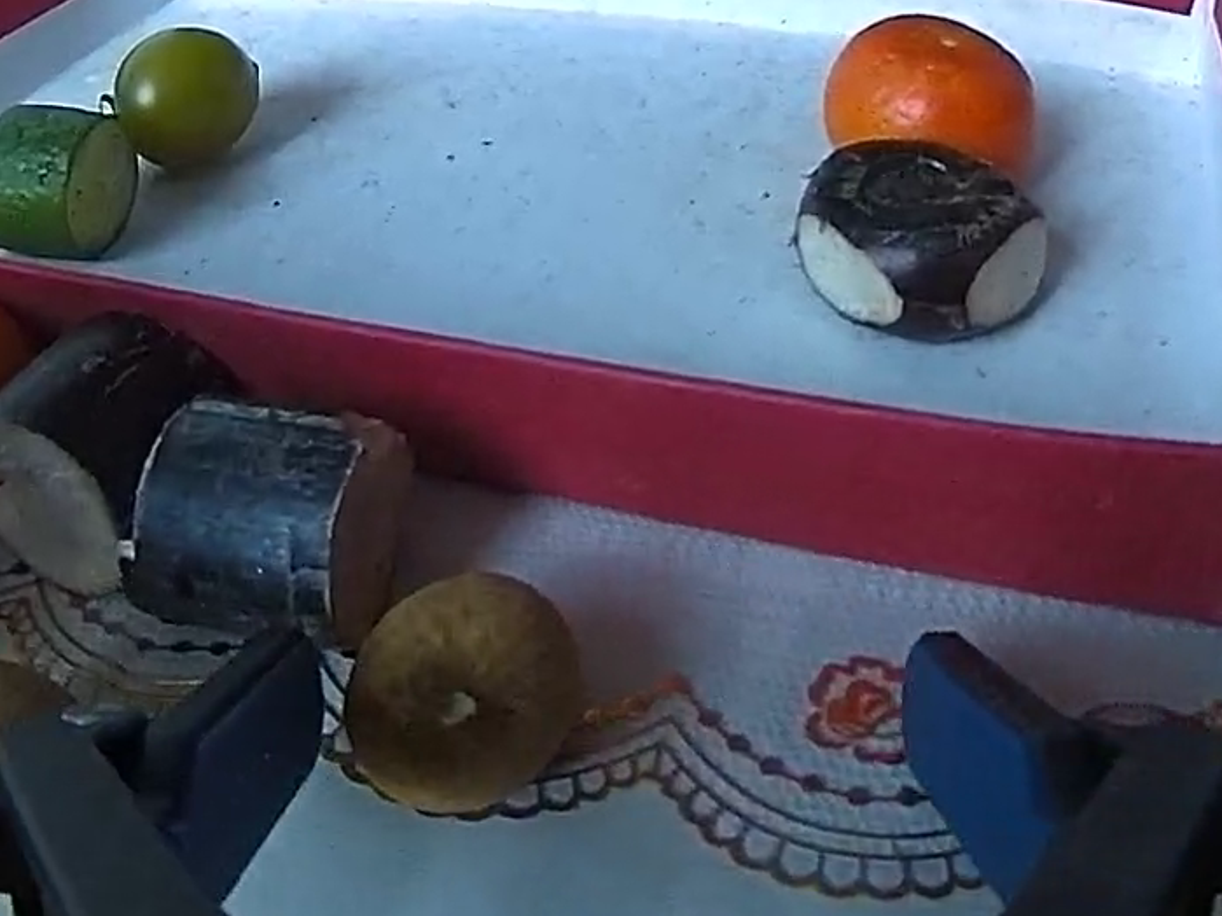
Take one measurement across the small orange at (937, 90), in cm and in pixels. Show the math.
Physical size ≈ 4.2 cm
Edges: (829, 71), (1033, 108)
Size in pixels = √((1033 - 829)² + (108 - 71)²) = 207 px
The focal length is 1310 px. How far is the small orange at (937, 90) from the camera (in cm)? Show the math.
Distance = focal length · physical size / size in pixels = 1310 · 4.2 / 207 = 26.6 cm
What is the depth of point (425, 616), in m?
0.15
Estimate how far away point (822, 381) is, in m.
0.22
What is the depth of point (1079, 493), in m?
0.16
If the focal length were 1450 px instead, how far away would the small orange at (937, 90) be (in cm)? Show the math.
Distance = focal length · physical size / size in pixels = 1450 · 4.2 / 207 = 29.4 cm
